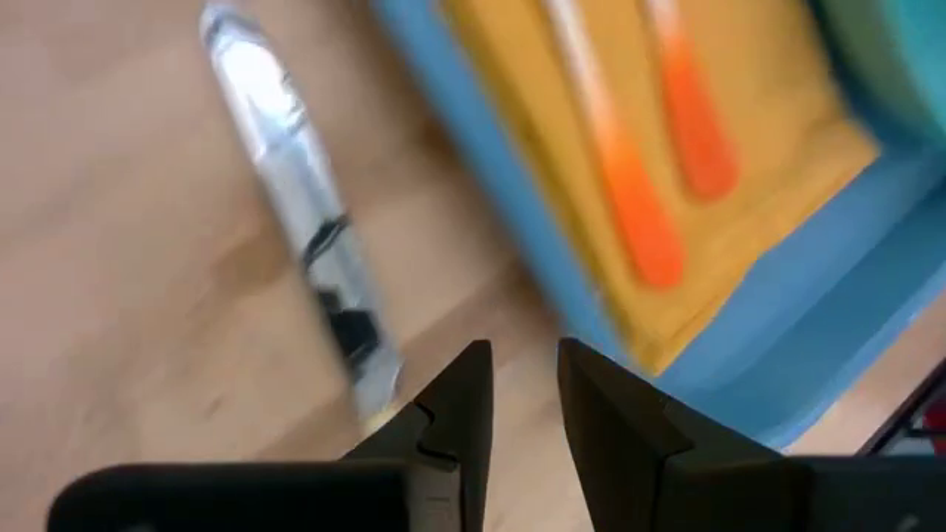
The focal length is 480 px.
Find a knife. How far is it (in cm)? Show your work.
Location: (303, 222)
Edge pixels: (278, 218), (336, 193)
Size in the image = √((336 - 278)² + (218 - 193)²) = 63 px
Physical size ≈ 1.6 cm
Depth = focal length × physical size / size in the image = 480 × 1.6 / 63 = 12.2 cm
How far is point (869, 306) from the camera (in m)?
0.184
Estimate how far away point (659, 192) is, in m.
0.155
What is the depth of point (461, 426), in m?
0.067
